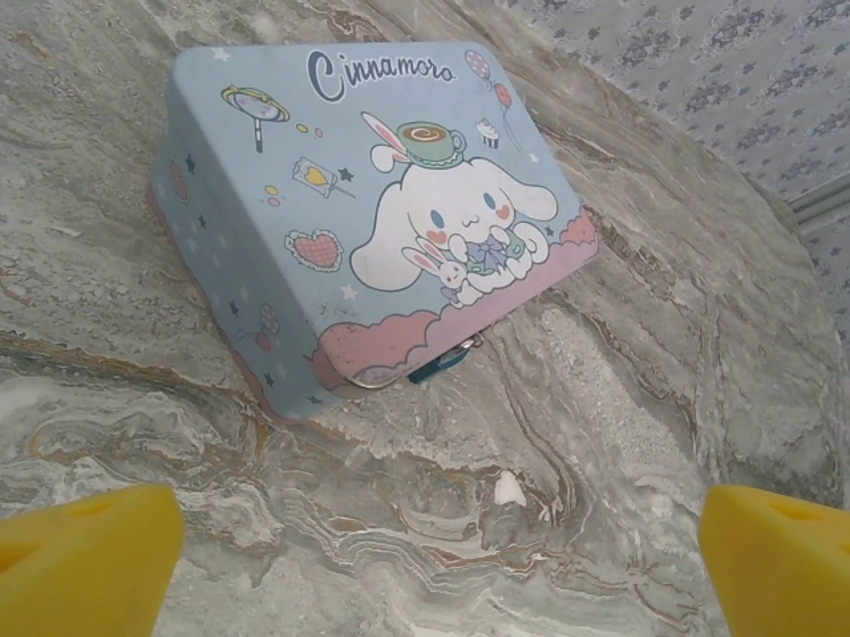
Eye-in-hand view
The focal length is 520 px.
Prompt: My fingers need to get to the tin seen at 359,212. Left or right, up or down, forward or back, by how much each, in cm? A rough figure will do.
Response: 3cm to the left, 3cm up and 11cm forward

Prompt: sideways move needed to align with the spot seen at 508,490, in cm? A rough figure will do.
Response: 4cm to the right

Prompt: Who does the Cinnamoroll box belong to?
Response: The photo can't tell me who owns it.

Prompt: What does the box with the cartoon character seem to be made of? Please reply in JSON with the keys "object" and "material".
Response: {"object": "cartoon character box", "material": "metal, probably tin"}

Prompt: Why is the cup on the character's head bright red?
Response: The cup on the character's head is actually green, not red.

